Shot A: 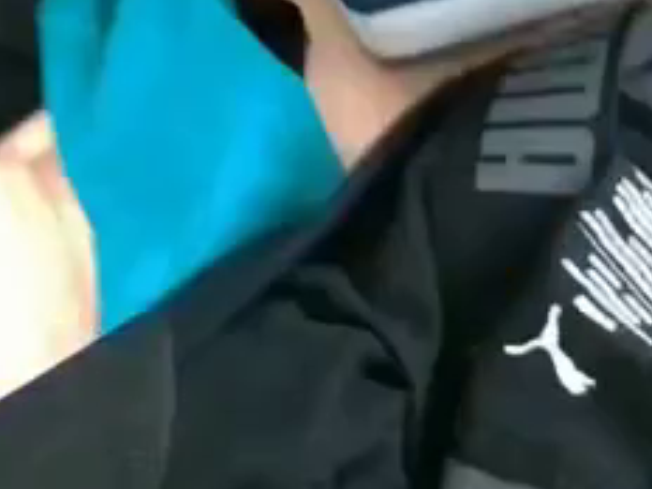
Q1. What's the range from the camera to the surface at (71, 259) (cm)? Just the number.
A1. 25.5

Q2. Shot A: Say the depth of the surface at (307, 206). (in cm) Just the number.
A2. 23.4

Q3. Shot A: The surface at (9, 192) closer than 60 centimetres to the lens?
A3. Yes.

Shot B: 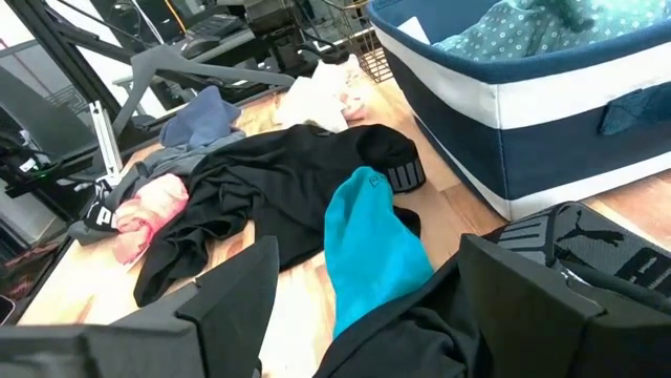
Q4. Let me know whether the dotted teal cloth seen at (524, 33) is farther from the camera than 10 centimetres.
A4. Yes.

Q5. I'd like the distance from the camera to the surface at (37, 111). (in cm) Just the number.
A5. 219.7

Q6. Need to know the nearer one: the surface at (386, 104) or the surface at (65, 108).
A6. surface at (386, 104)

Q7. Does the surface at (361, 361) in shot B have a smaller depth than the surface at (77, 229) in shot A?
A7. Yes.

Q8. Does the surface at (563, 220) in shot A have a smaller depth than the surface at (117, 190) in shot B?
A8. Yes.

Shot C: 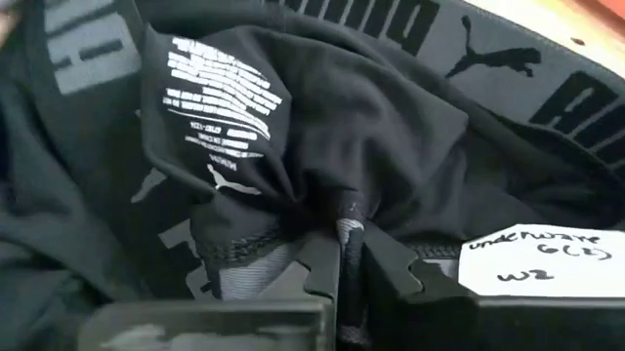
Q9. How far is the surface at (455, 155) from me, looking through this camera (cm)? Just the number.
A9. 12.5

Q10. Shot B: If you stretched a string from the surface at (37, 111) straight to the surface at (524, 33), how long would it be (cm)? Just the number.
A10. 291.2

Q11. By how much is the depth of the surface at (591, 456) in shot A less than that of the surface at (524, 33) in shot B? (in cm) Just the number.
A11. 7.9

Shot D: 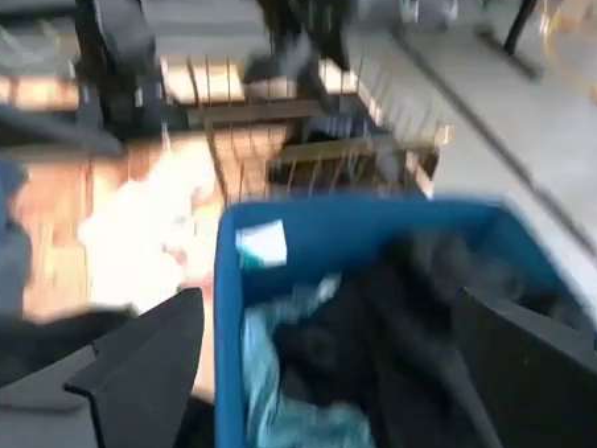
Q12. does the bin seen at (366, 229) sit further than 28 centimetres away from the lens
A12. Yes.

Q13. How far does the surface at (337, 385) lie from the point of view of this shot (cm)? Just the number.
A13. 32.4

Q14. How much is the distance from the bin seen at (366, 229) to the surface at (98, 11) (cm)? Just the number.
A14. 39.4

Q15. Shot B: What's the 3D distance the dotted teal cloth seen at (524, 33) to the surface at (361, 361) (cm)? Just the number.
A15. 25.0

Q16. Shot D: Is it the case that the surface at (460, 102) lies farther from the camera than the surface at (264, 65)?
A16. Yes.

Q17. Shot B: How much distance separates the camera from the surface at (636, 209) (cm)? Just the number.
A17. 22.5

